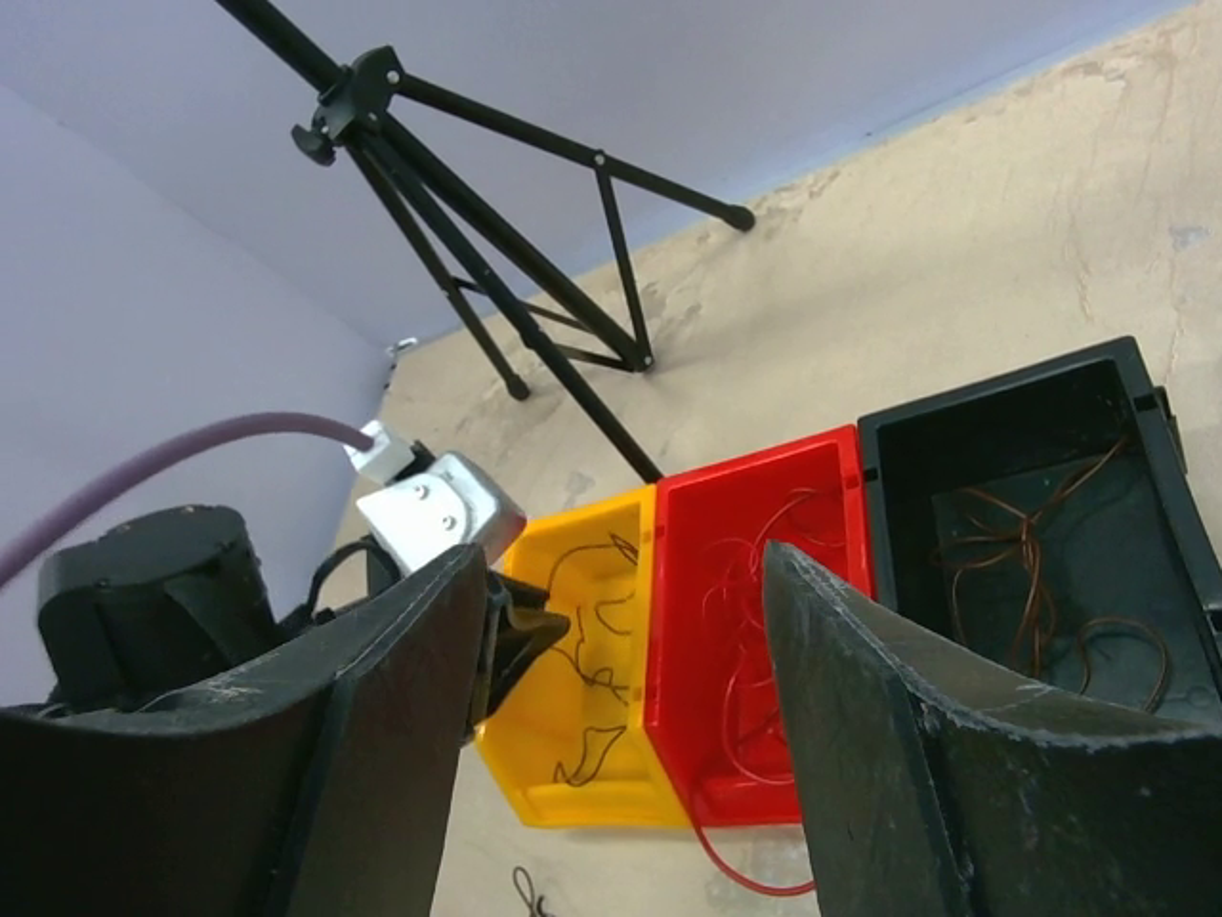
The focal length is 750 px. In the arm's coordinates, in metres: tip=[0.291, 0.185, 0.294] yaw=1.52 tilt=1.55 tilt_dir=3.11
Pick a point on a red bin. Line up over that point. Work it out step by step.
Red bin: at (711, 692)
Going straight down, the gripper lands at: (1023, 820)
Gap right in the image ≈ -0.128 m
Gap up in the image ≈ 0.077 m
Image right, in the arm's axes = (cos(yaw), sin(yaw)) = (cos(1.52), sin(1.52)) = (0.051, 0.999)
Image up, in the arm's axes = (-sin(yaw), cos(yaw)) = (-0.999, 0.051)
Move = gap right × image right + gap up × image up = -0.128 × (0.051, 0.999) + 0.077 × (-0.999, 0.051) = (-0.083, -0.124) m
Target = tip + move = (0.291, 0.185) + (-0.083, -0.124) = (0.208, 0.061) m
Length of the move = √((-0.083)² + (-0.124)²) = 0.149 m
Lined up before the move (within 0.02 m)? 0.149 ≥ 0.02, so no
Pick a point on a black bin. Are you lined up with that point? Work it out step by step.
Black bin: at (1072, 434)
Going straight down, the gripper lands at: (1023, 820)
Gap right in the image ≈ 0.078 m
Gap up in the image ≈ 0.150 m
Image right, in the arm's axes = (cos(yaw), sin(yaw)) = (cos(1.52), sin(1.52)) = (0.051, 0.999)
Image up, in the arm's axes = (-sin(yaw), cos(yaw)) = (-0.999, 0.051)
Move = gap right × image right + gap up × image up = 0.078 × (0.051, 0.999) + 0.150 × (-0.999, 0.051) = (-0.146, 0.086) m
Target = tip + move = (0.291, 0.185) + (-0.146, 0.086) = (0.145, 0.271) m
Length of the move = √((-0.146)² + 0.086²) = 0.169 m
Lined up (within 0.02 m)? 0.169 ≥ 0.02, so no
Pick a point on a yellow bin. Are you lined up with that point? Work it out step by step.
Yellow bin: at (566, 749)
Going straight down, the gripper lands at: (1023, 820)
Gap right in the image ≈ -0.251 m
Gap up in the image ≈ 0.074 m
Image right, in the arm's axes = (cos(yaw), sin(yaw)) = (cos(1.52), sin(1.52)) = (0.051, 0.999)
Image up, in the arm's axes = (-sin(yaw), cos(yaw)) = (-0.999, 0.051)
Move = gap right × image right + gap up × image up = -0.251 × (0.051, 0.999) + 0.074 × (-0.999, 0.051) = (-0.087, -0.247) m
Target = tip + move = (0.291, 0.185) + (-0.087, -0.247) = (0.204, -0.062) m
Length of the move = √((-0.087)² + (-0.247)²) = 0.262 m
Lined up (within 0.02 m)? 0.262 ≥ 0.02, so no
